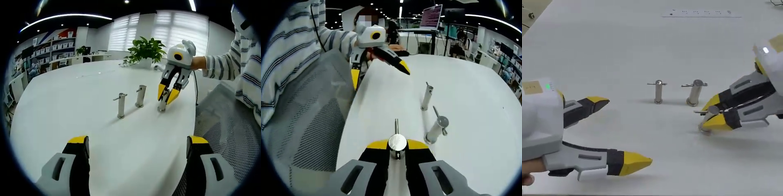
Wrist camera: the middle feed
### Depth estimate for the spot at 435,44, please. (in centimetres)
154 cm or so.

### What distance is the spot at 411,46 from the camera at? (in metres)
1.70 m.

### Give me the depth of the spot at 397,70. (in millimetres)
Depth: 350 mm.

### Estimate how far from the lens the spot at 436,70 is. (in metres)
Maybe 0.35 m.

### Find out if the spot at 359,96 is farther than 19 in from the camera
no

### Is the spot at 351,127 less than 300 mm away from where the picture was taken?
yes

